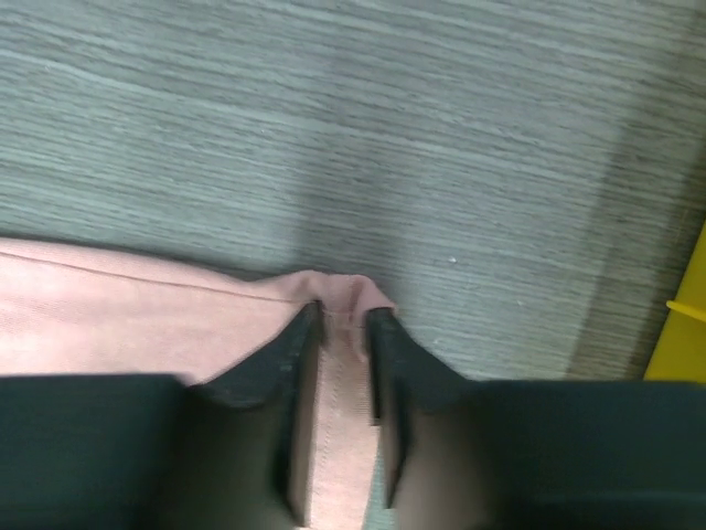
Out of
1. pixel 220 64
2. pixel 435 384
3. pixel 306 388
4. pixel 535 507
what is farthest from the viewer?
pixel 220 64

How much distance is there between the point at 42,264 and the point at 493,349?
0.161 meters

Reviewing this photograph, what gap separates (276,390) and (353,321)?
0.077 m

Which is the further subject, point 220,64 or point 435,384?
point 220,64

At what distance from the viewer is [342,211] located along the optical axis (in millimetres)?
146

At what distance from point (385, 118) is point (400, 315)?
6.7cm

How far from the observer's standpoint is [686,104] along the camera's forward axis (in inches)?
5.57

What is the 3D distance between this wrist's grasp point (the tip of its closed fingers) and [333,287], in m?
0.011

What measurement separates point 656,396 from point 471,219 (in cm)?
11.8

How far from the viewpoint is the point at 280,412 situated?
7.5cm

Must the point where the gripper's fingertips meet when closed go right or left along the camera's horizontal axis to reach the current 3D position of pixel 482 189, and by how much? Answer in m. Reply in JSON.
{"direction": "right", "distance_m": 0.046}

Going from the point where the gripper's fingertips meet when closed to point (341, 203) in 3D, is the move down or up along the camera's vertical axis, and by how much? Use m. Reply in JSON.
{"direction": "up", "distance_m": 0.038}

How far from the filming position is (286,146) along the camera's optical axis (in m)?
0.142

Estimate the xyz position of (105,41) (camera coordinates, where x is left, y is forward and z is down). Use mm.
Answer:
(78, 134, -70)

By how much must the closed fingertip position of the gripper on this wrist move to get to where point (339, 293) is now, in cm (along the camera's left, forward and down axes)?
(0.3, 0.1, -0.8)

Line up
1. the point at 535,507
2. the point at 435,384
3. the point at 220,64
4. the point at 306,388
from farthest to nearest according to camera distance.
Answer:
the point at 220,64 > the point at 306,388 > the point at 435,384 > the point at 535,507

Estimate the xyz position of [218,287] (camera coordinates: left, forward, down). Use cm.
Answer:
(4.7, 15.0, 0.8)

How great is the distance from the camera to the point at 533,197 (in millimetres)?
147

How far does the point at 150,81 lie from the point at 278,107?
4.1 cm

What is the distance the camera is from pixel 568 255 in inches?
5.95

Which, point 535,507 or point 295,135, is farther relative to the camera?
point 295,135

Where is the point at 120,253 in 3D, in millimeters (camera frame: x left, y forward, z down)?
(80, 147, -4)

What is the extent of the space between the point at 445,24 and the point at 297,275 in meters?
0.094

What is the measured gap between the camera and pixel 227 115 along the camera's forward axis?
139mm

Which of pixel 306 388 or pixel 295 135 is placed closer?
pixel 306 388

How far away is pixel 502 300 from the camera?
0.154 metres

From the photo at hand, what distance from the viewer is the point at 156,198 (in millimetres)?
144
